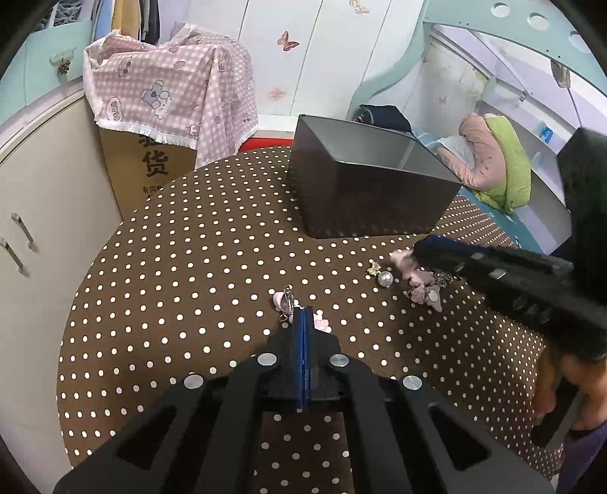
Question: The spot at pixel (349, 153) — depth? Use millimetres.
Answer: Approx. 235 mm

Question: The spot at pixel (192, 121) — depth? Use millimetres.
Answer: Approx. 535 mm

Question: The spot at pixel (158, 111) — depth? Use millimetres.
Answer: Approx. 483 mm

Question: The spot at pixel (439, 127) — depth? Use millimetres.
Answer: Approx. 1503 mm

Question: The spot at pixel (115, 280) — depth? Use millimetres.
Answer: Approx. 122 mm

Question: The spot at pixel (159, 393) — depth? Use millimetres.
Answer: Approx. 89 mm

